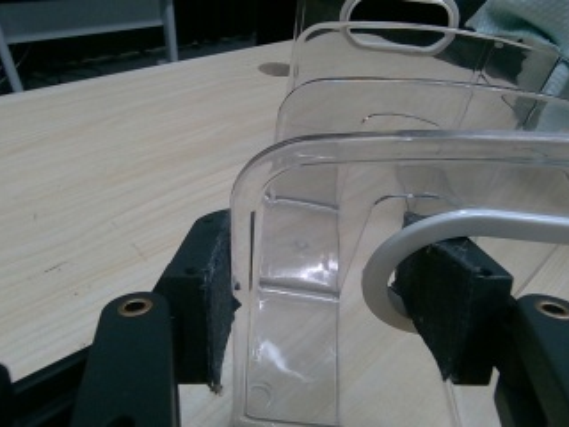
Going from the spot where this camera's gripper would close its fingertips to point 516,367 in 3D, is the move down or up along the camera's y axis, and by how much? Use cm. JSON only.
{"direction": "down", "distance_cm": 1.9}

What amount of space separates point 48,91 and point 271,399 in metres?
0.39

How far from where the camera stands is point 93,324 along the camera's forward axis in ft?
0.65

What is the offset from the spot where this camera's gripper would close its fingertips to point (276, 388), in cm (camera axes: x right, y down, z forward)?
(-1.3, 7.5, 6.7)

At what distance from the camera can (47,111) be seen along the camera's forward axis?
368 millimetres

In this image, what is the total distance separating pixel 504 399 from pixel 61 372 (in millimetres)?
77

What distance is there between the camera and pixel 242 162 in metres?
0.33

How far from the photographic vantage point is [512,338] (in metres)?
0.07

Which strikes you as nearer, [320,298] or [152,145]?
[320,298]

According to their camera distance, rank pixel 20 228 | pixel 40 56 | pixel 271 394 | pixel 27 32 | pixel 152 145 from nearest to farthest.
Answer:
pixel 271 394
pixel 20 228
pixel 152 145
pixel 27 32
pixel 40 56

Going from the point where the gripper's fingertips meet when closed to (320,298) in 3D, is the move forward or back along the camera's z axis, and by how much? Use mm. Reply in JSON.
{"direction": "forward", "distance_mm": 106}

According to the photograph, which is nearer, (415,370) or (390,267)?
(390,267)

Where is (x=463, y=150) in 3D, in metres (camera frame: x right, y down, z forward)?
(0.040, -0.014, 0.085)

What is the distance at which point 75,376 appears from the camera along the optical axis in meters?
0.07

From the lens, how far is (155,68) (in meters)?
0.47

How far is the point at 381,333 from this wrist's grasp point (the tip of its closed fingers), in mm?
119

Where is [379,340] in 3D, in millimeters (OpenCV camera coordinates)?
(51, 68, 205)

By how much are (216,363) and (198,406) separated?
11.0 cm

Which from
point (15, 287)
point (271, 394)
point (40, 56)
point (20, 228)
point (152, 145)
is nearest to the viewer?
point (271, 394)

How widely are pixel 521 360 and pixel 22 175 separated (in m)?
0.33

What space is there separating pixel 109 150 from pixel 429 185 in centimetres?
30.1

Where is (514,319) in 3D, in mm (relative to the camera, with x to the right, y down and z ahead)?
(41, 19, 67)

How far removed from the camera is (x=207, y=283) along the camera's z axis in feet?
0.24

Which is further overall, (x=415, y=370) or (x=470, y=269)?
(x=415, y=370)

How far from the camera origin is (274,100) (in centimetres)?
42.1

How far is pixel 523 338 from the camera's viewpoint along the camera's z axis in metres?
0.06

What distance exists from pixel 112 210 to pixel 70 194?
0.04 metres
